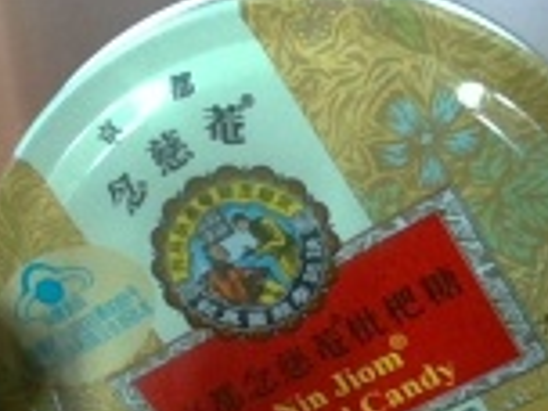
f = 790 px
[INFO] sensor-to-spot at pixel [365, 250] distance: 7.7 centimeters
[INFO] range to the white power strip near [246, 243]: no white power strip in this image
